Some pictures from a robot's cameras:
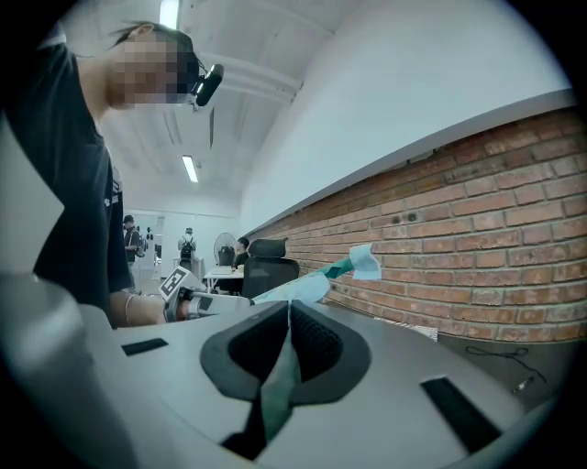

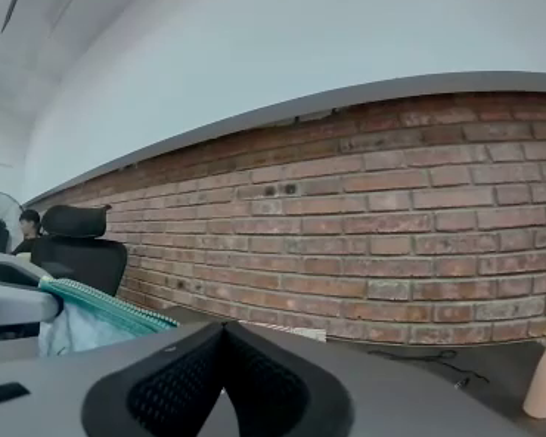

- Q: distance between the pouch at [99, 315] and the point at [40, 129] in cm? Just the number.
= 410.0
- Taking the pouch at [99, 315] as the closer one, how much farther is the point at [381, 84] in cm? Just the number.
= 36.9
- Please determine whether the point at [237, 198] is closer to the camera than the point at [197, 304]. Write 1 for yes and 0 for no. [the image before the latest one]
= 0
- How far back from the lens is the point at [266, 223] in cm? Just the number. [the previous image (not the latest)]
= 185.6
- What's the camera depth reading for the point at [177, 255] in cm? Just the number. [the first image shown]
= 344.8
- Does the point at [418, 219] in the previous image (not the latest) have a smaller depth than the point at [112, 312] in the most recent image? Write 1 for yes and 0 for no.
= 0
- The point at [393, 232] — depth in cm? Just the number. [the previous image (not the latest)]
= 52.6
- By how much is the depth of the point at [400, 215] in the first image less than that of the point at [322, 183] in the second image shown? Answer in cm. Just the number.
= 17.9
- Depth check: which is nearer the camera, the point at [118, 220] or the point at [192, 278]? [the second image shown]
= point at [192, 278]
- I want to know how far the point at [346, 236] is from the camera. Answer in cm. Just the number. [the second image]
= 64.2
